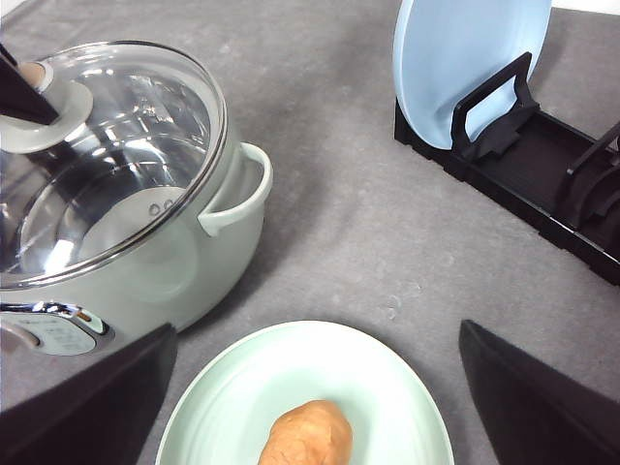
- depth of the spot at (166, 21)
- 67.2 cm.
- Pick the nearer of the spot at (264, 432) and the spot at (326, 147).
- The spot at (264, 432).
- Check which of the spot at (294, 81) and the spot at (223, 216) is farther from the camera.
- The spot at (294, 81).
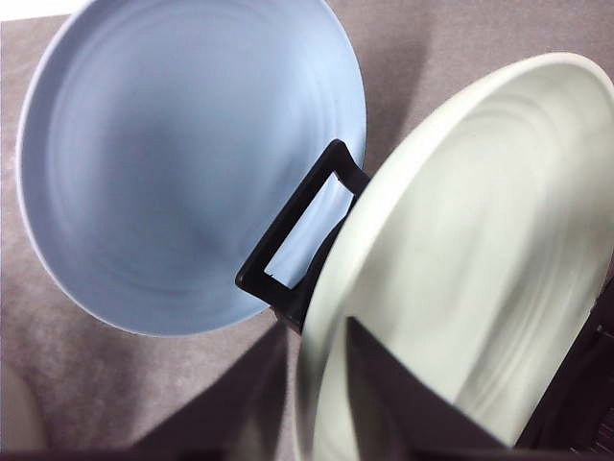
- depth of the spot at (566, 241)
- 21.0 cm.
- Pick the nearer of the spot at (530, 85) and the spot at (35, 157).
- The spot at (530, 85).
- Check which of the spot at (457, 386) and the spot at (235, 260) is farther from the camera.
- The spot at (235, 260).
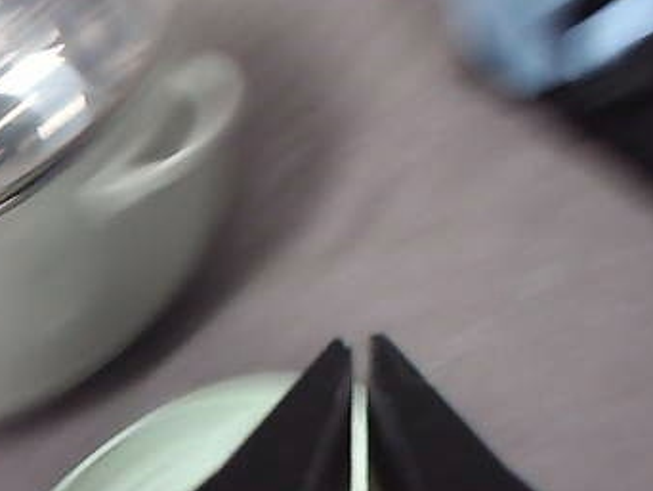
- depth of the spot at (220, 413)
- 39.5 cm.
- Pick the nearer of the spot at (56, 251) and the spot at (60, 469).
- The spot at (56, 251).
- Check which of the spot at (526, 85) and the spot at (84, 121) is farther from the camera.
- The spot at (526, 85).
